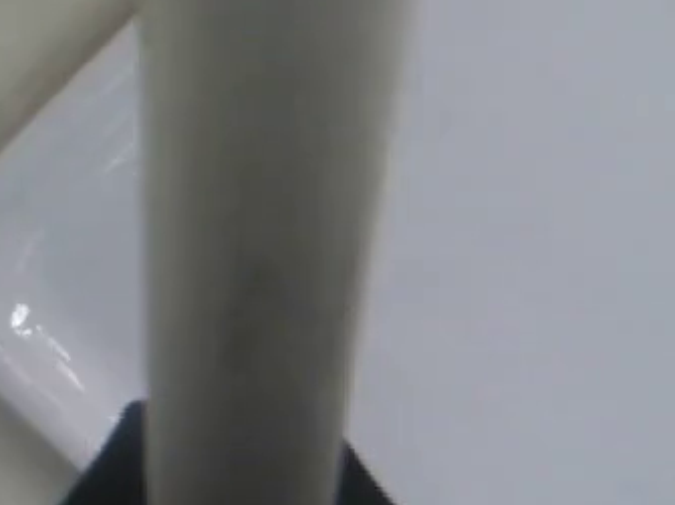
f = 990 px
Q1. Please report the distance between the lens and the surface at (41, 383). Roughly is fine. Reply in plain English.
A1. Maybe 21 centimeters.

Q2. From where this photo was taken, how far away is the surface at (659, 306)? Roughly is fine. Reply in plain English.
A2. About 21 centimeters.

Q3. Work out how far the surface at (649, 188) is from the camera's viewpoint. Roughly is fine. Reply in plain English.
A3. It's 21 centimeters away.

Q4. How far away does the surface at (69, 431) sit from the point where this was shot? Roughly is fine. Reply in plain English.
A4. The depth is 21 centimeters.

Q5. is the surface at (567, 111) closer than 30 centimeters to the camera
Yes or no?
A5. Yes.

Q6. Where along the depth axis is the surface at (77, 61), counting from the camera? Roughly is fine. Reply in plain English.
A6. Estimated at 19 centimeters.

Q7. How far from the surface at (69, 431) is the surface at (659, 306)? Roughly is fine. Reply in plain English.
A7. About 13 centimeters apart.

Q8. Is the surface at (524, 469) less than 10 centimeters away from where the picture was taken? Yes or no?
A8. No.

